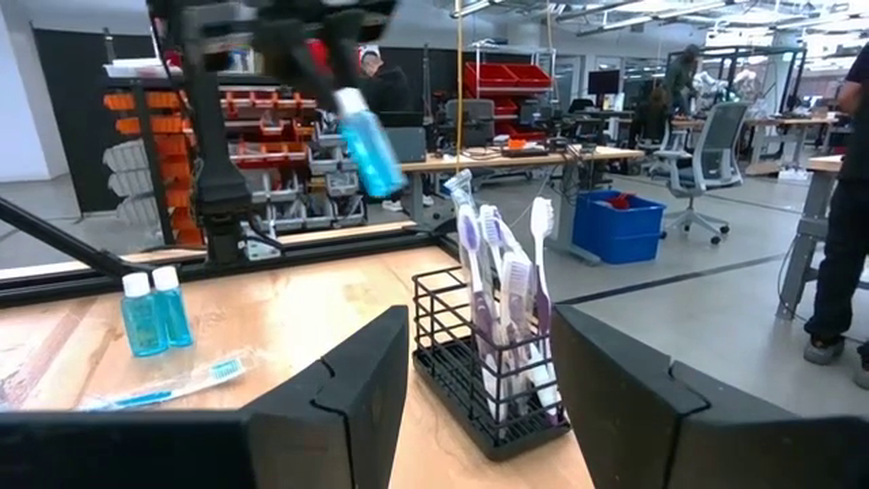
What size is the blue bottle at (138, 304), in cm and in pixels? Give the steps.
Real size: about 9.2 cm
Edges: (131, 273), (151, 355)
Size in the image = sqrt((151 - 131)^2 + (355 - 273)^2) = 84 px
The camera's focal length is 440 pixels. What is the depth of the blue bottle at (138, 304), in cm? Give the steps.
Distance from the camera = focal length * real size / size in the image = 440 * 9.2 / 84 = 48.2 cm
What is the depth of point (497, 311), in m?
0.304
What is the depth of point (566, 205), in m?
3.057
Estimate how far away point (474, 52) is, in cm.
486.0
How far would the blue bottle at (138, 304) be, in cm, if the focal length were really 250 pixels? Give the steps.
Distance from the camera = focal length * real size / size in the image = 250 * 9.2 / 84 = 27.4 cm
